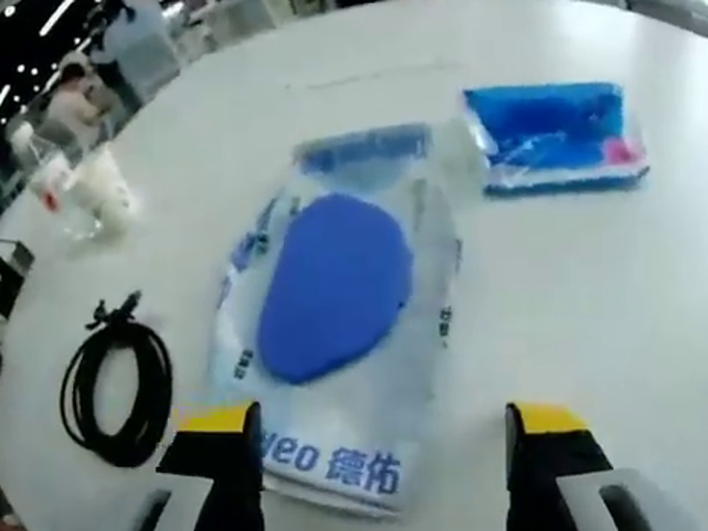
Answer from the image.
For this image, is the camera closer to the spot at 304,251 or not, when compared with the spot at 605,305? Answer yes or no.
No.

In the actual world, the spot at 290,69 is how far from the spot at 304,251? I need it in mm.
382 mm.

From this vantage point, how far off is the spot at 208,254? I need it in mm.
215 mm.

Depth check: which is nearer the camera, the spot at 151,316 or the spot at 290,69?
The spot at 151,316.

